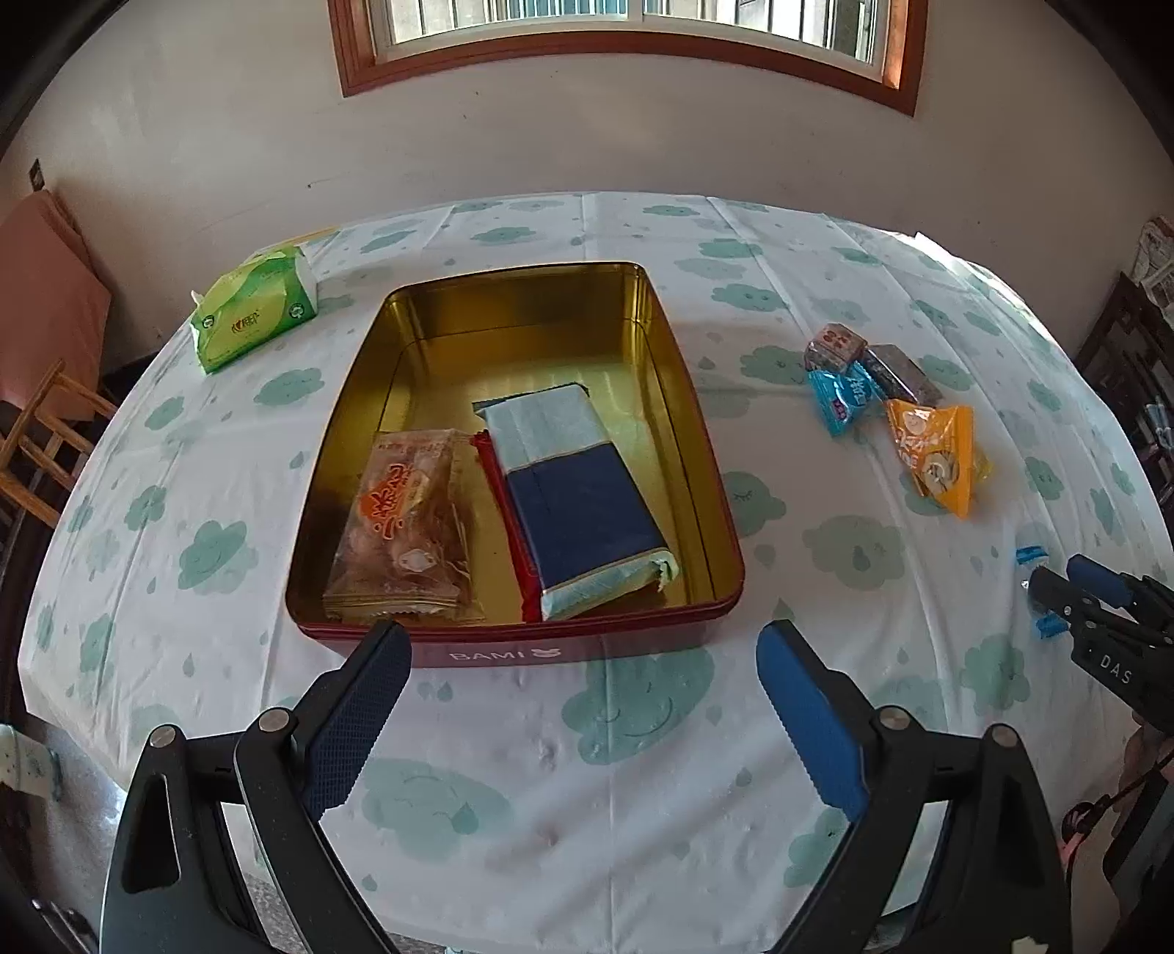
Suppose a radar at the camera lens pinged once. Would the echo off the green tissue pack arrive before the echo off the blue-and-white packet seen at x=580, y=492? no
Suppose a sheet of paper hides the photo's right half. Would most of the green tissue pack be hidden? no
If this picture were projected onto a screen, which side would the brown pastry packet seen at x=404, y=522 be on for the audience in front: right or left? left
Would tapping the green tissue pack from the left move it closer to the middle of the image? yes
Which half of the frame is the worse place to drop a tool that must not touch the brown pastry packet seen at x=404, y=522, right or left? left
